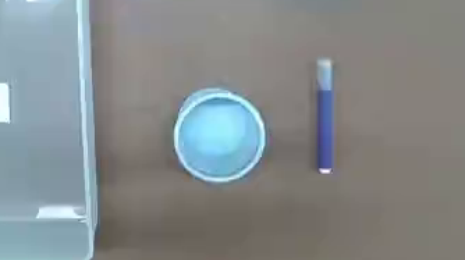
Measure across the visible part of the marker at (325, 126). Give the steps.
Real size: about 13.2 cm
Opposite edges: (324, 59), (326, 173)
Apparent size = sqrt((326 - 324)^2 + (173 - 59)^2) = 114 px
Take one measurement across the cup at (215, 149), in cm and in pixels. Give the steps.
Real size: about 9.6 cm
Opposite edges: (205, 181), (234, 94)
Apparent size = sqrt((234 - 205)^2 + (181 - 94)^2) = 92 px
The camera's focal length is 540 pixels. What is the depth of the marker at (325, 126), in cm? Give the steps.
Distance from the camera = focal length * real size / apparent size = 540 * 13.2 / 114 = 62.5 cm
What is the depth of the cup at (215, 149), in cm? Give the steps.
Distance from the camera = focal length * real size / apparent size = 540 * 9.6 / 92 = 56.3 cm
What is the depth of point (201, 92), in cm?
61.9
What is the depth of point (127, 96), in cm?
62.8
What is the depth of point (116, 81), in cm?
62.6
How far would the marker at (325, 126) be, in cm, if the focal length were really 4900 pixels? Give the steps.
Distance from the camera = focal length * real size / apparent size = 4900 * 13.2 / 114 = 567.4 cm
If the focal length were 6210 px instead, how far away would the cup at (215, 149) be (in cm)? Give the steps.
Distance from the camera = focal length * real size / apparent size = 6210 * 9.6 / 92 = 648.0 cm
